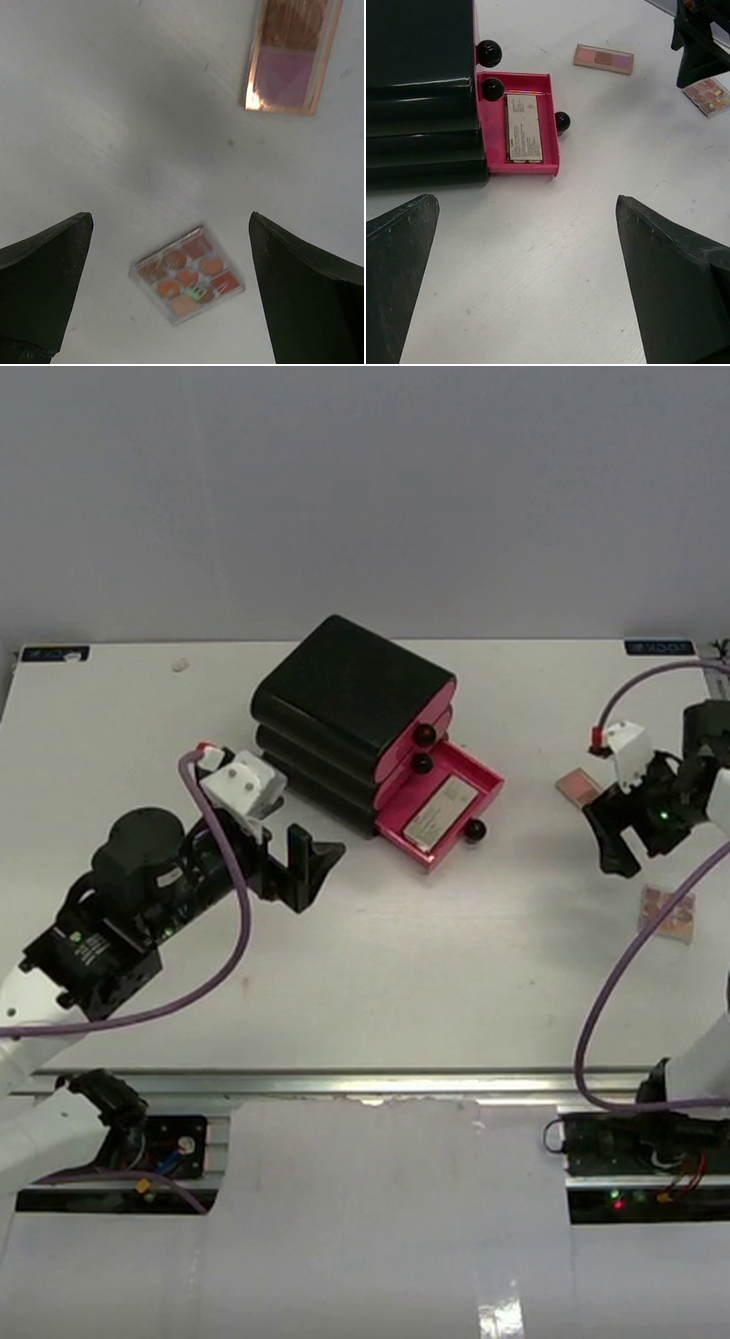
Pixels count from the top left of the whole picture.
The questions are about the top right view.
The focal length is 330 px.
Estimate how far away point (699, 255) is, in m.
0.080
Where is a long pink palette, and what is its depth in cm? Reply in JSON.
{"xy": [603, 58], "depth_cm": 58.7}
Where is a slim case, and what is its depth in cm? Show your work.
Pixel: (525, 128)
Edge pixels: (507, 128), (538, 127)
Apparent size = sqrt((538 - 507)^2 + (128 - 127)^2) = 31 px
True size: about 4.5 cm
Distance from the camera = focal length * true size / apparent size = 330 * 4.5 / 31 = 47.9 cm
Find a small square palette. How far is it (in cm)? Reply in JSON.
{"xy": [711, 96], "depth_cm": 55.2}
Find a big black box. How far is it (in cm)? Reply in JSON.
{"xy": [376, 46], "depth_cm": 32.7}
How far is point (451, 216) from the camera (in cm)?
43.2
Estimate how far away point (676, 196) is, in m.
0.459
